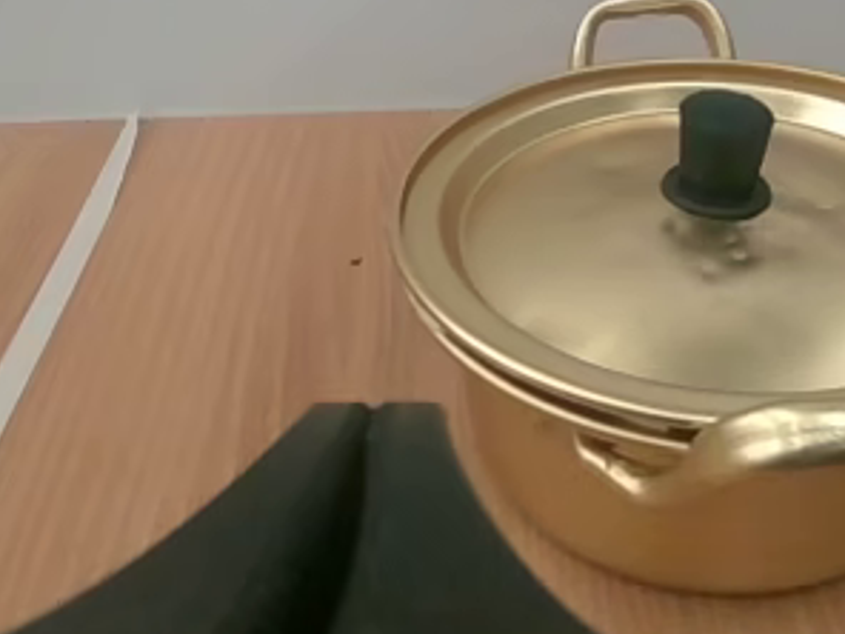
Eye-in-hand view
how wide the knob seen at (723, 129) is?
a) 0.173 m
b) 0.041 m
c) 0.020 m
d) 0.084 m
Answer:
c)
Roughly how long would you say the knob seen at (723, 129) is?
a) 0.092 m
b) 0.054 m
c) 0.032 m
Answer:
c)
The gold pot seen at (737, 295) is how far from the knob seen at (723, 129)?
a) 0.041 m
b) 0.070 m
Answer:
a)
